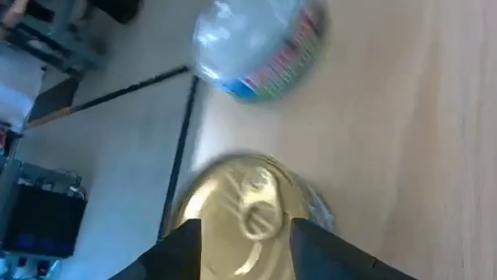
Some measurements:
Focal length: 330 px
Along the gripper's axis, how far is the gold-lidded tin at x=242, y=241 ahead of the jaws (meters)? Approx. 0.035 m.
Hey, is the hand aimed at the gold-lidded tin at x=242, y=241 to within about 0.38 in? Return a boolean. False
